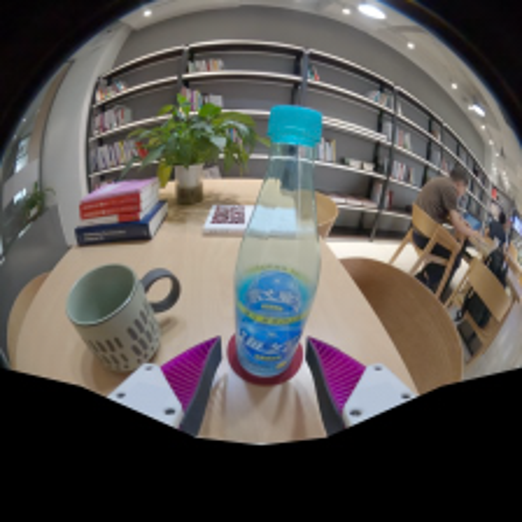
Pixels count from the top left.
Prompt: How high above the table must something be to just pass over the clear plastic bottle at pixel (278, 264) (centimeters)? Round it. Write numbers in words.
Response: twenty-three centimetres

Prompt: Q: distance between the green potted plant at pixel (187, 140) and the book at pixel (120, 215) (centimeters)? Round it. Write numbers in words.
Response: twenty-five centimetres

